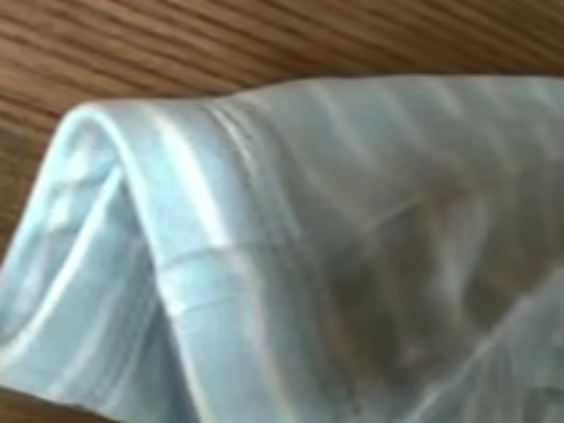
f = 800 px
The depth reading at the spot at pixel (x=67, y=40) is 130 millimeters.
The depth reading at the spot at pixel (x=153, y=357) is 144 millimeters.
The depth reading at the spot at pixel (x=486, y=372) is 157 millimeters.
